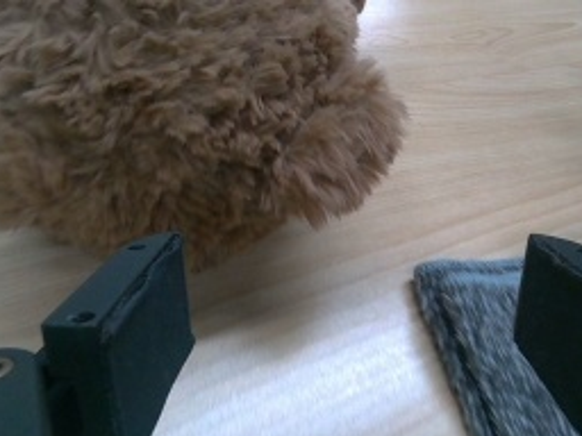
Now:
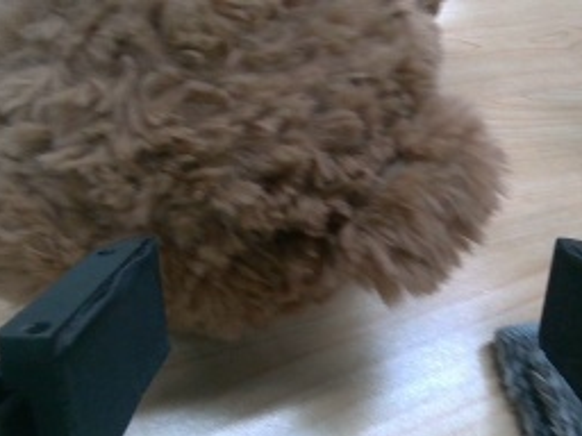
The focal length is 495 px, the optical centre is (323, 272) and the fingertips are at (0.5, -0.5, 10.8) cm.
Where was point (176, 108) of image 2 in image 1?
[136, 55]
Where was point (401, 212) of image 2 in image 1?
[319, 143]
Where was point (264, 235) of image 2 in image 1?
[210, 164]
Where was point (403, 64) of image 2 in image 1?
[319, 30]
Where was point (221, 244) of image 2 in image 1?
[174, 167]
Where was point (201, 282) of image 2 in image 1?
[158, 205]
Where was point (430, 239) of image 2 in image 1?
[343, 165]
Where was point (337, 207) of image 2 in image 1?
[269, 142]
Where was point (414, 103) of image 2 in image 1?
[330, 63]
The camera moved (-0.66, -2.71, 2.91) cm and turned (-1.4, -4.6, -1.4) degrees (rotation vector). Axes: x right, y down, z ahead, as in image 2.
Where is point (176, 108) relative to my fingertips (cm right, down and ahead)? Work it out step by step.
Same point in image 1: (136, 55)
Lens distortion: small
Without the rotation = (136, 55) rotated by (1.4, 4.6, 1.4) degrees = (184, 42)
Disparity in y = 42 - 108 = -66 px
Pixels from centre = 42 - 272 = -230 px
Depth = (focal length * move down - pixels from centre * move ahead) / disparity = (495 * (-2.71) - (-230) * 2.91) / (-66) = (-1341.45 - (-669.3)) / (-66) = -672.15 / (-66) = 10.2 cm
Right of the camera = (x - centre x) * depth / focal length = (176 - 323) * 10.2 / 495 = -3.0 cm
Down from the camera = (y - centre y) * depth / focal length = (108 - 272) * 10.2 / 495 = -3.4 cm
From the fingertips = (right, down, depth) - fingertips = (-3.0, -3.4, 10.2) - (0.5, -0.5, 10.8) = (-3.5, -2.9, -0.6) cm
If I closed now, would that point be between the fingertips? no
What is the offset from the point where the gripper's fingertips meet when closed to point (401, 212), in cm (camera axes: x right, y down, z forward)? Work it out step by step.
Same point in image 1: (319, 143)
Lens distortion: small
Without the rotation = (319, 143) rotated by (1.4, 4.6, 1.4) degrees = (362, 130)
Disparity in y = 130 - 212 = -82 px
Pixels from centre = 130 - 272 = -142 px
Depth = (focal length * move down - pixels from centre * move ahead) / disparity = (495 * (-2.71) - (-142) * 2.91) / (-82) = (-1341.45 - (-413.22)) / (-82) = -928.23 / (-82) = 11.3 cm
Right of the camera = (x - centre x) * depth / focal length = (401 - 323) * 11.3 / 495 = 1.8 cm
Down from the camera = (y - centre y) * depth / focal length = (212 - 272) * 11.3 / 495 = -1.4 cm
From the fingertips = (right, down, depth) - fingertips = (1.8, -1.4, 11.3) - (0.5, -0.5, 10.8) = (1.3, -0.9, 0.5) cm
If I closed now, would that point be between the fingertips? maybe
